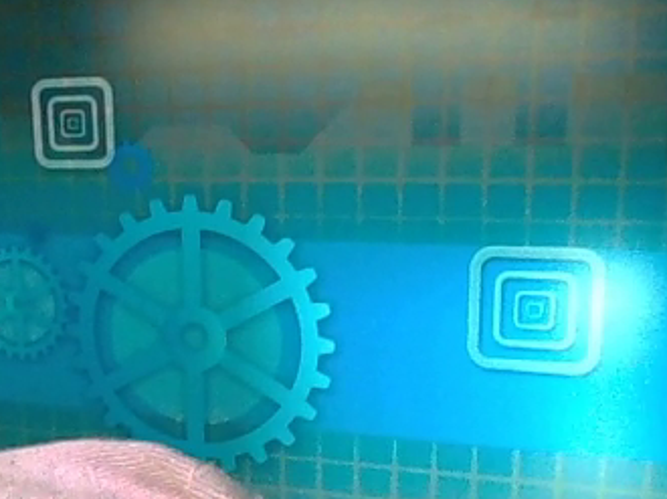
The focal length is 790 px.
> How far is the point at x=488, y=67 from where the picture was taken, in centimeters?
70.5 cm
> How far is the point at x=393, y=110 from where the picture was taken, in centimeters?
72.6 cm
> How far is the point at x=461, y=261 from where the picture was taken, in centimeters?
73.3 cm
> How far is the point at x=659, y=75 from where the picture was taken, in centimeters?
68.0 cm
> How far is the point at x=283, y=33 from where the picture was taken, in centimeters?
73.4 cm
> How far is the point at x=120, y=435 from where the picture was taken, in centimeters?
82.6 cm
